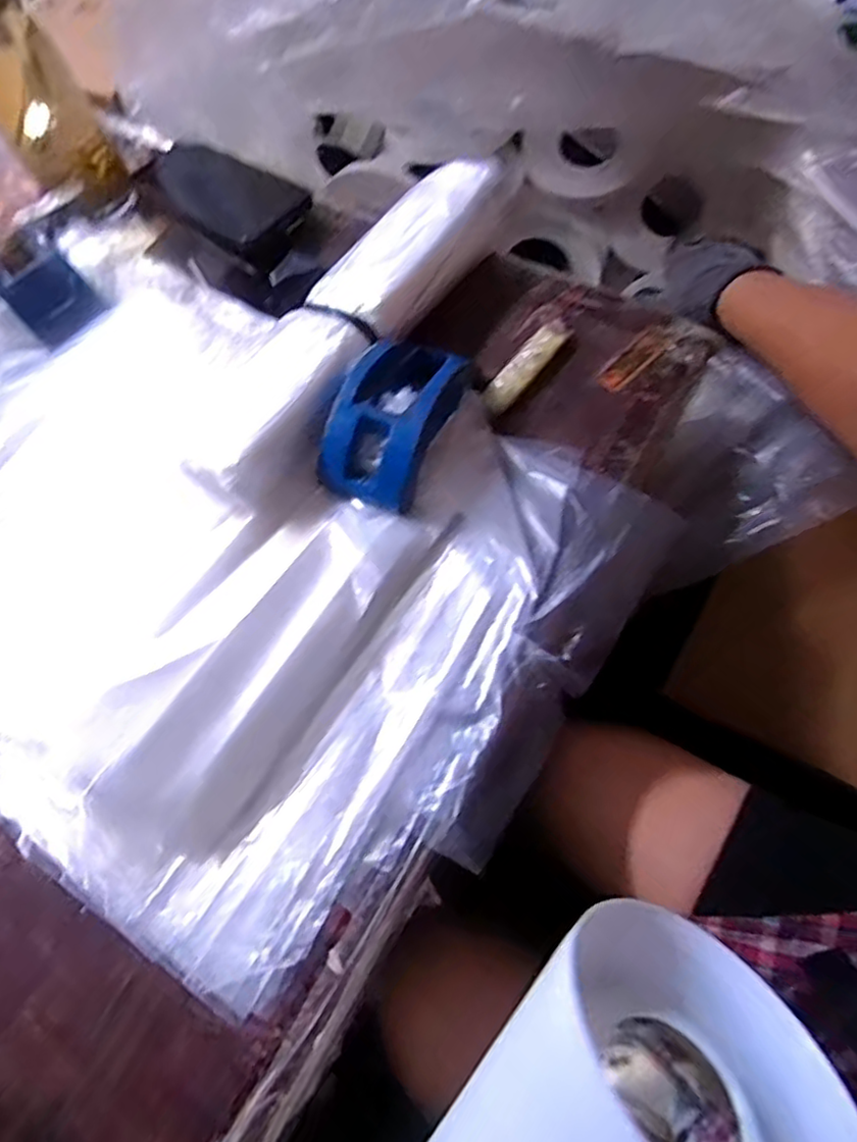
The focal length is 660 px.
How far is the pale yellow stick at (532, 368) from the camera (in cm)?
46.0
